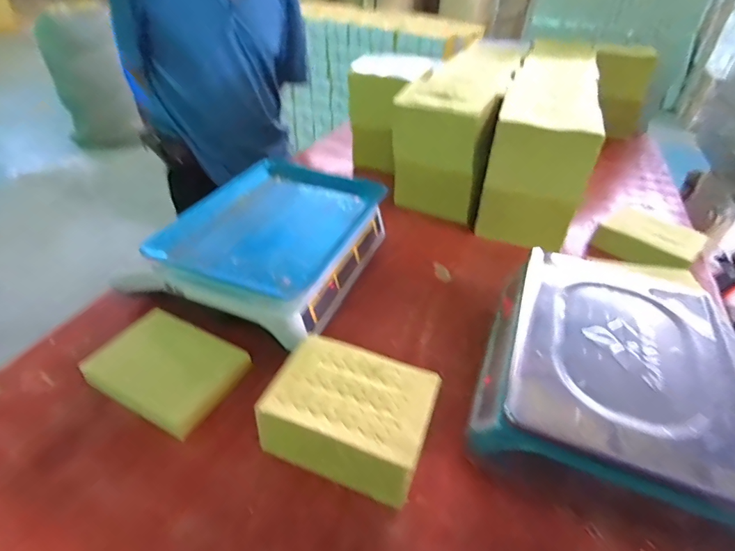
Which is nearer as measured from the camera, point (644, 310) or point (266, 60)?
point (644, 310)

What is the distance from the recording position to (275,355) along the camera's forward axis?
0.524 meters

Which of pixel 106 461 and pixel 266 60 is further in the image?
pixel 266 60

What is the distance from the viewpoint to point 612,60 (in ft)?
3.615

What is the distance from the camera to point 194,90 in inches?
40.57

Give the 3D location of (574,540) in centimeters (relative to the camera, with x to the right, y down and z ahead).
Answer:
(19.8, 25.5, 39.6)

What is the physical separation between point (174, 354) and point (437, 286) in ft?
1.312

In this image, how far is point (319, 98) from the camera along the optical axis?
2.706 metres

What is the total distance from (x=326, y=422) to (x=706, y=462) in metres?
0.337

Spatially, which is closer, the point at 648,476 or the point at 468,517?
the point at 648,476

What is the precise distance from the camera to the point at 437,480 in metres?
0.434

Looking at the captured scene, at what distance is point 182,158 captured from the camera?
3.564ft

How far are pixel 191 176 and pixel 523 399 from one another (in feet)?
3.330

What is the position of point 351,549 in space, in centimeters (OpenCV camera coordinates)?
(-1.4, 25.2, 38.0)

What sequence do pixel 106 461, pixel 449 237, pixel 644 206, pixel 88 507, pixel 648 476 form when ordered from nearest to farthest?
pixel 648 476
pixel 88 507
pixel 106 461
pixel 449 237
pixel 644 206

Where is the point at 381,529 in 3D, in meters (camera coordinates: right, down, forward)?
(0.014, 0.243, 0.394)

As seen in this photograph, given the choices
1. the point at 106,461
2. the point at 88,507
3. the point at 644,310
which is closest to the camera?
the point at 88,507

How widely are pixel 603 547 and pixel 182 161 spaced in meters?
1.142

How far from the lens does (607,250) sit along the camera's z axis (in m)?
0.758

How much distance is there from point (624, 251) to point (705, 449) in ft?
1.488

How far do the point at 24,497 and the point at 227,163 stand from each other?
873 millimetres

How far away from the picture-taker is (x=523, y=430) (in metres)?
0.382

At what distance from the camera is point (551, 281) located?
52.9 centimetres
